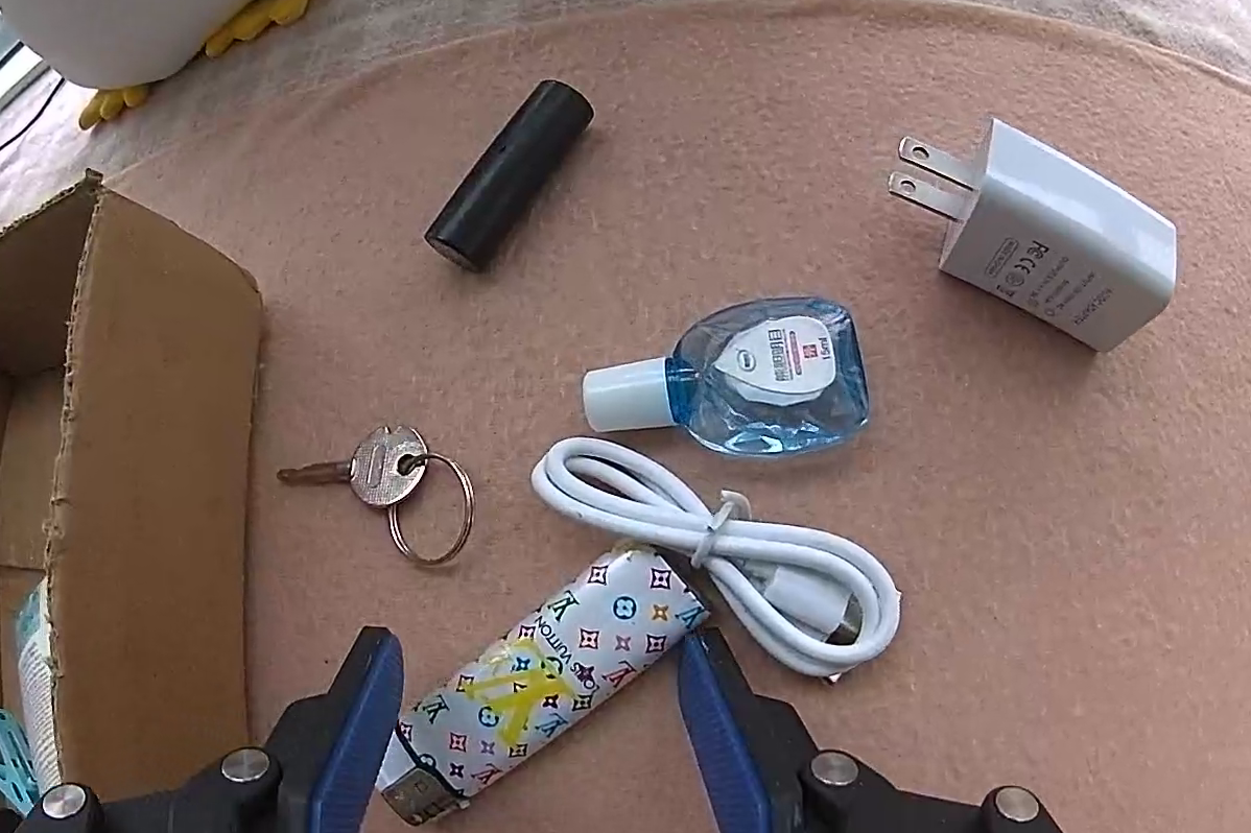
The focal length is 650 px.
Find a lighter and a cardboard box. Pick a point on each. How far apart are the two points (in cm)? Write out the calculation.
Lighter: at (624, 610), depth: about 11.5 cm
Cardboard box: at (73, 398), depth: about 9.6 cm
Offset in the image plane: about 10.8 cm
Depth offset = 11.5 - 9.6 = 1.9 cm
Distance = sqrt(offset in the image plane^2 + depth offset^2) = sqrt(10.8^2 + 1.9^2) = 11.0 cm
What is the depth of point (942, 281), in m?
0.114
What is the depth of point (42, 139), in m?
0.263
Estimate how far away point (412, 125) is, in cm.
16.2
